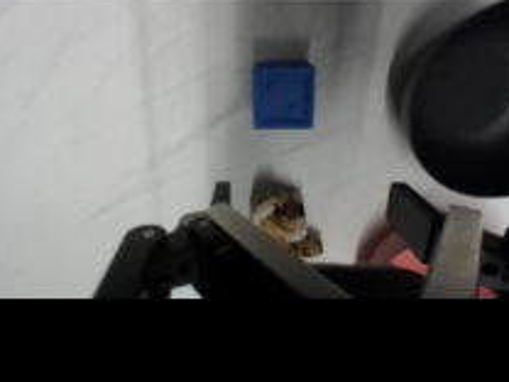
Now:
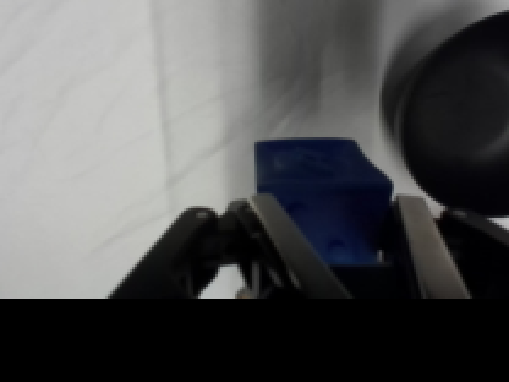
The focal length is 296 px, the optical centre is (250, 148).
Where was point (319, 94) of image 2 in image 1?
[328, 71]
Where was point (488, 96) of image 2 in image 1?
[492, 79]
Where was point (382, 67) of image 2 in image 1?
[393, 45]
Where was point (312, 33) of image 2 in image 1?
[324, 6]
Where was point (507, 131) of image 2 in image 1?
[507, 113]
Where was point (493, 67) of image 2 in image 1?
[501, 50]
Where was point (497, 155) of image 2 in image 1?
[495, 137]
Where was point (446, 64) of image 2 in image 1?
[456, 45]
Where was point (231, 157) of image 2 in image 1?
[236, 133]
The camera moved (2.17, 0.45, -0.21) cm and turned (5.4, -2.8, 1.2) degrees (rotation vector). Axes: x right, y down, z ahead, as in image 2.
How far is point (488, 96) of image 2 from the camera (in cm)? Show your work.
Match in image 1: (492, 79)
Lens distortion: small
Without the rotation = (492, 79) rotated by (-5.4, 2.8, -1.2) degrees = (511, 100)
Parallax in x = 511 − 488 = 23 px
Pixels from centre = 511 − 250 = 261 px
Depth = (focal length × move right − pixels from centre × move ahead) ÷ parallax = (296 × 2.17 − 261 × (-0.21)) ÷ 23 = (642.32 − (-54.81)) ÷ 23 = 697.13 ÷ 23 = 30.3 cm
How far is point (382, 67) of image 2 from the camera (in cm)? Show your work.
Match in image 1: (393, 45)
Lens distortion: small
Without the rotation = (393, 45) rotated by (-5.4, 2.8, -1.2) degrees = (405, 70)
Parallax in x = 405 − 382 = 23 px
Pixels from centre = 405 − 250 = 155 px
Depth = (focal length × move right − pixels from centre × move ahead) ÷ parallax = (296 × 2.17 − 155 × (-0.21)) ÷ 23 = (642.32 − (-32.55)) ÷ 23 = 674.87 ÷ 23 = 29.3 cm
